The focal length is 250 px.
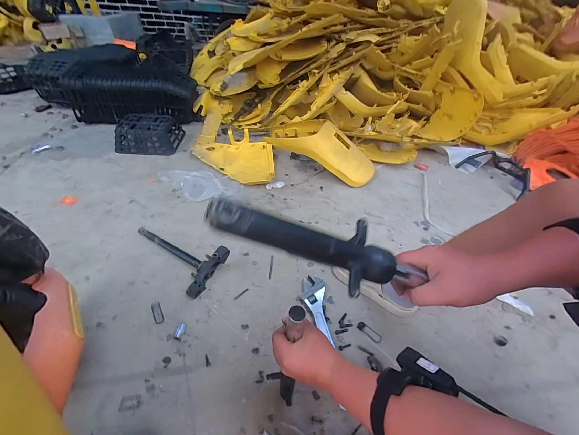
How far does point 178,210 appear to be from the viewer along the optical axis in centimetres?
101.0

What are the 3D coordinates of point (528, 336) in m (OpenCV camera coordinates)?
(0.679, 0.336, 0.702)

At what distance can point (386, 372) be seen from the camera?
31.7 cm

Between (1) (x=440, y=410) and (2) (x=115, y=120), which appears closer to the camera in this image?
(1) (x=440, y=410)

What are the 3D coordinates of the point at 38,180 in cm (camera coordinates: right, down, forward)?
(-109.7, -16.0, 108.0)

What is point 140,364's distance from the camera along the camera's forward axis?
62.3 cm

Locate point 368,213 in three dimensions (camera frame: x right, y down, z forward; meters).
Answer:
(0.344, -0.019, 1.079)

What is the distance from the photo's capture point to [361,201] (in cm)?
112.4

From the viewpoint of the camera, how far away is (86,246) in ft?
2.806

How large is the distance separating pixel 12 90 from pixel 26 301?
2224mm

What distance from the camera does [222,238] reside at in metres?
0.916

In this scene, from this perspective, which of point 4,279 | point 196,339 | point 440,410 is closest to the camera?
point 440,410

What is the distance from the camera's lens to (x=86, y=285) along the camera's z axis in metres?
0.757

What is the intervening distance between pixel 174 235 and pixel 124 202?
0.314 meters

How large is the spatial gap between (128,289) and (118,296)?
0.096ft

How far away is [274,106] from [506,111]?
1.452 meters

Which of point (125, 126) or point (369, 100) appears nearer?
point (125, 126)

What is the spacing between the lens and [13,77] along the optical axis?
1.756 meters

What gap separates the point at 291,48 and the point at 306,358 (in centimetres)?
153.0

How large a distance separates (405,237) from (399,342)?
0.437 metres

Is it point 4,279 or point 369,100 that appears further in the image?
point 369,100

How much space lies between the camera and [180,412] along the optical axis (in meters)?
0.558

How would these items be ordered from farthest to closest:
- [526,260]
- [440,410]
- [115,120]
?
[115,120]
[526,260]
[440,410]
